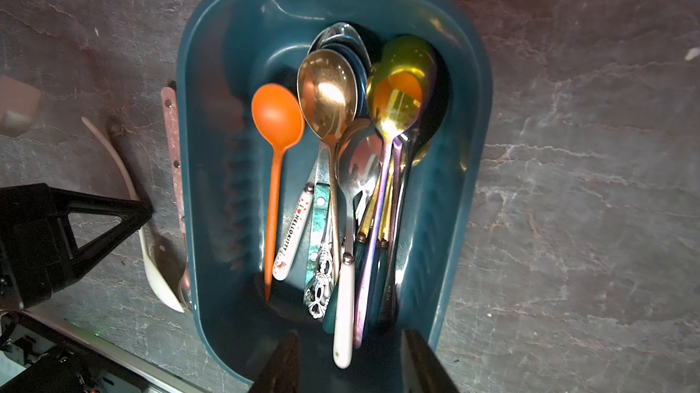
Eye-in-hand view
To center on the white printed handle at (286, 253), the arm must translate left.
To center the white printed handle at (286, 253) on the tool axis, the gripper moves 5.4 cm to the left and 5.5 cm down.
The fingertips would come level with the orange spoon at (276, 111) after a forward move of 13.2 cm.
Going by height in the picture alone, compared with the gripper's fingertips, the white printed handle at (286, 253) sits higher.
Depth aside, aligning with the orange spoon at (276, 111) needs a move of 5.4 cm to the left and 5.1 cm up.
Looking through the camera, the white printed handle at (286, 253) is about 22.7 cm away.
